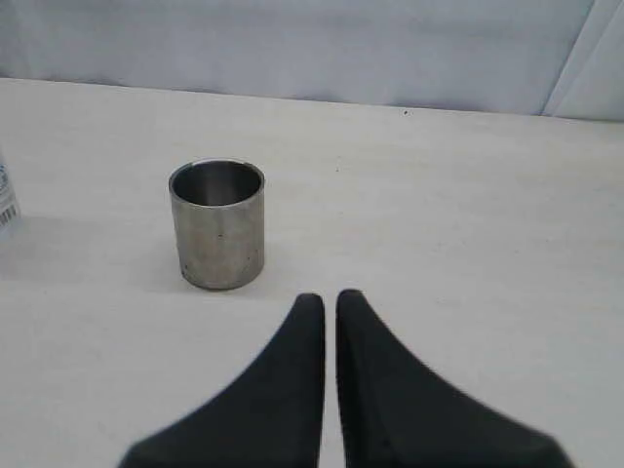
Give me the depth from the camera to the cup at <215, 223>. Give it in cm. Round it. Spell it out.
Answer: thirty-three centimetres
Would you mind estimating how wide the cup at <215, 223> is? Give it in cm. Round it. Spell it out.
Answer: seven centimetres
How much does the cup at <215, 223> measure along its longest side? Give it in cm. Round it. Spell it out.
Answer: ten centimetres
